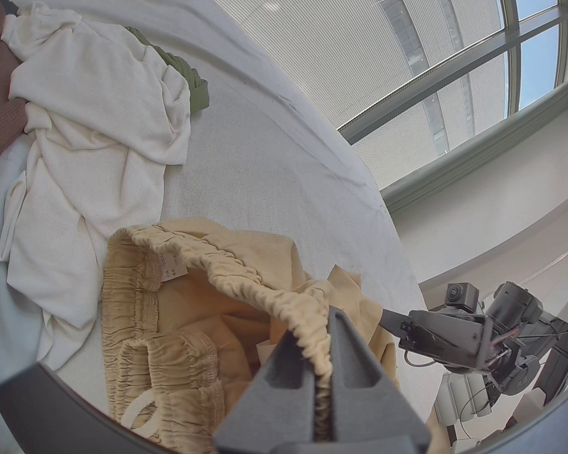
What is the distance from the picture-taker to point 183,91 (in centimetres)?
19.1

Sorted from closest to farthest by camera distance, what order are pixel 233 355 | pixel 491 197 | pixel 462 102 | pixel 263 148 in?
pixel 233 355
pixel 263 148
pixel 462 102
pixel 491 197

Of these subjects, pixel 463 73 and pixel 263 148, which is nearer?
pixel 263 148

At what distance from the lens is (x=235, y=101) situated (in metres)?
0.348

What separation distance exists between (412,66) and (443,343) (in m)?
1.558

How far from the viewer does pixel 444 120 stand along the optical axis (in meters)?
1.162

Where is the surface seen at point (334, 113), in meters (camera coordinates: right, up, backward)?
(0.332, 0.778, -1.244)

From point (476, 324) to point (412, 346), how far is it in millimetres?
80

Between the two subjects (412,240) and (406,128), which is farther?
(412,240)

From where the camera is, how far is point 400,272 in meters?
0.743

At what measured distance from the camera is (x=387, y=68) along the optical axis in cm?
95.8

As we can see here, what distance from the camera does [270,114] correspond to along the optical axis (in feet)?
1.457

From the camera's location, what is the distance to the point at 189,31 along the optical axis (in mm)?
306

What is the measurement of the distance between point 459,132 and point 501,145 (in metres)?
0.548

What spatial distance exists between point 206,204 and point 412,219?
82.64 inches

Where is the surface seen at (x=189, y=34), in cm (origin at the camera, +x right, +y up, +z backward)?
(-21.5, 38.6, -30.3)

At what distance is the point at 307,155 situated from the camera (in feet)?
1.687

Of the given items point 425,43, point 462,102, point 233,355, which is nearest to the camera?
point 233,355

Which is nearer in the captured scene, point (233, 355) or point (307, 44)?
point (233, 355)

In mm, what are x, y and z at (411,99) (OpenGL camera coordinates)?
(816, 827, -1021)

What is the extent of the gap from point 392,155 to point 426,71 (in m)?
0.706

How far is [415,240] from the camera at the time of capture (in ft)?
5.791

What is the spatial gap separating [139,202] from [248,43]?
0.788 metres
